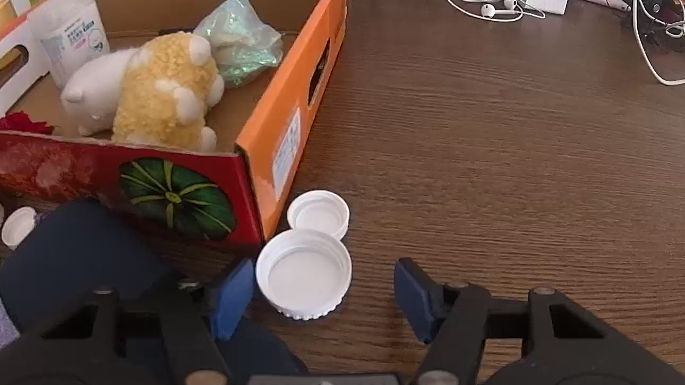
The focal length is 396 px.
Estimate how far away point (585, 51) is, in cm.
33.2
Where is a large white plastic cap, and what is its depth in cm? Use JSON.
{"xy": [304, 279], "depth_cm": 16.8}
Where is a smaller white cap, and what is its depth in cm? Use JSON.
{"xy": [318, 213], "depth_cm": 19.8}
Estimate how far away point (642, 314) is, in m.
0.149
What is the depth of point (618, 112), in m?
0.263
